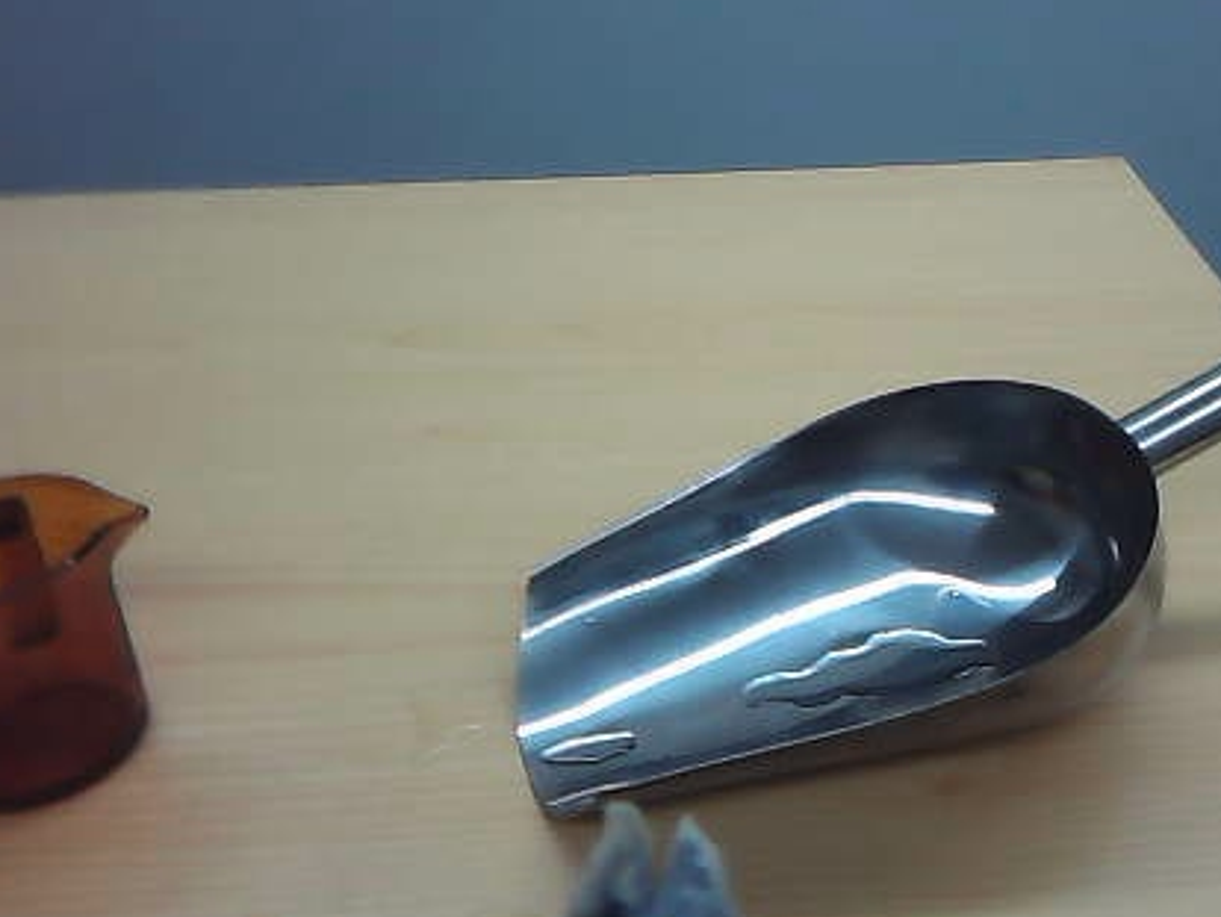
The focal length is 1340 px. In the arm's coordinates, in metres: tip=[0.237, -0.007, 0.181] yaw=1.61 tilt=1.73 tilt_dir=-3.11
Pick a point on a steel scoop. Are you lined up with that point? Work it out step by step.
Steel scoop: at (859, 579)
Spot straight below the gripper: below the picture
Error right in the picture: about 0.019 m
Error up in the picture: about 0.231 m
Picture right, in the arm's axes = (cos(yaw), sin(yaw)) = (cos(1.61), sin(1.61)) = (-0.039, 0.999)
Picture up, in the arm's axes = (-sin(yaw), cos(yaw)) = (-0.999, -0.039)
Move = error right * picture right + error up * picture up = 0.019 * (-0.039, 0.999) + 0.231 * (-0.999, -0.039) = (-0.232, 0.010) m
New position = tip + move = (0.237, -0.007) + (-0.232, 0.010) = (0.005, 0.003) m
Length of the move = sqrt((-0.232)^2 + 0.010^2) = 0.232 m
Lined up (within 0.02 m)? 0.232 >= 0.02, so no
